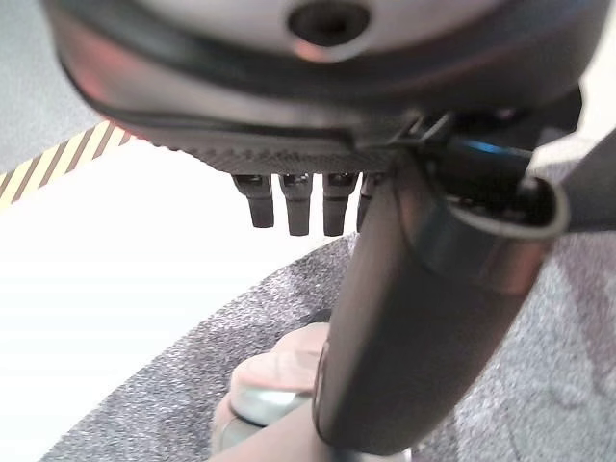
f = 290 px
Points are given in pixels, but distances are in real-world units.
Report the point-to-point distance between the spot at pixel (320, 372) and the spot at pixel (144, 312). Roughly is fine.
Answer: 51 centimeters
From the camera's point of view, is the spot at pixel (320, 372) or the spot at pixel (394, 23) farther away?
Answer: the spot at pixel (320, 372)
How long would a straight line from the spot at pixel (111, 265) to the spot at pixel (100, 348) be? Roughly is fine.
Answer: 14 centimeters
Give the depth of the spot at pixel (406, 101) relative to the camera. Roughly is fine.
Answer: 5 centimeters
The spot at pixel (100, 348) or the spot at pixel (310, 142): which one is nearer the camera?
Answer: the spot at pixel (310, 142)
